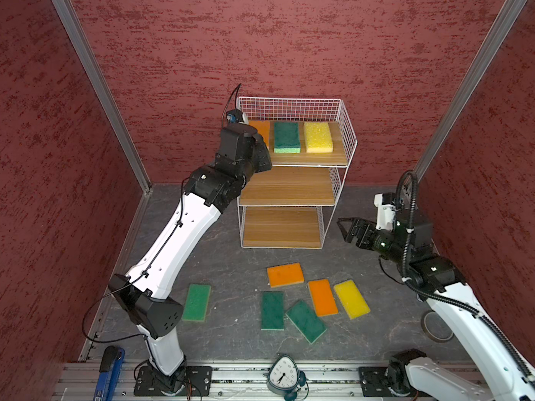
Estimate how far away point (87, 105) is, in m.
0.870
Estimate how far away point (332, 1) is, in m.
0.732
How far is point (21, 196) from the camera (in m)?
0.638
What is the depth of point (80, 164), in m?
0.832
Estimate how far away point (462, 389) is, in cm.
51.5
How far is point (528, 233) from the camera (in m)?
0.711
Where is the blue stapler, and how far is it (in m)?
(109, 378), 0.737 m
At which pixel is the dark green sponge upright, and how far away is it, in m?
(272, 301), 0.890 m
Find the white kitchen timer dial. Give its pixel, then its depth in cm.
(284, 377), 72.9 cm
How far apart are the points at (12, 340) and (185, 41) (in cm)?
87.6
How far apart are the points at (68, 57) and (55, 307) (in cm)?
70.0
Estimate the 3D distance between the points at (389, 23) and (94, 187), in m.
1.022
